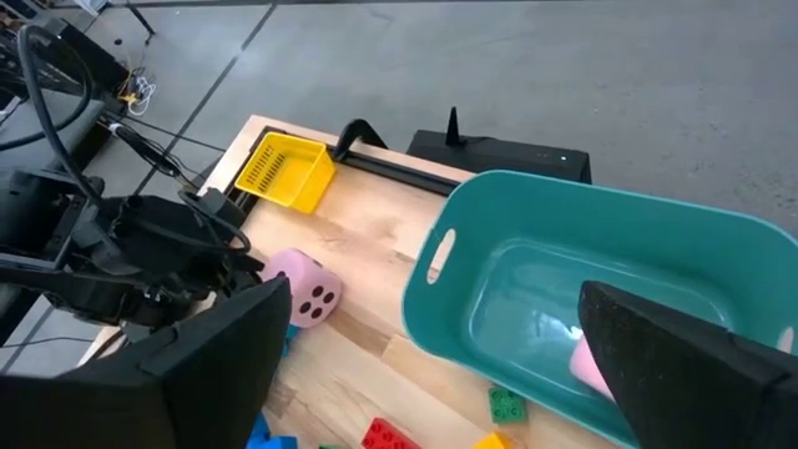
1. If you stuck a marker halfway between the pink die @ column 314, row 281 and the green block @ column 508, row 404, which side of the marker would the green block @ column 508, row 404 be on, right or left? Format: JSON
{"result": "right"}
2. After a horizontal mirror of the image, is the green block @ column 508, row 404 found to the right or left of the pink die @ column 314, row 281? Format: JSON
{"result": "left"}
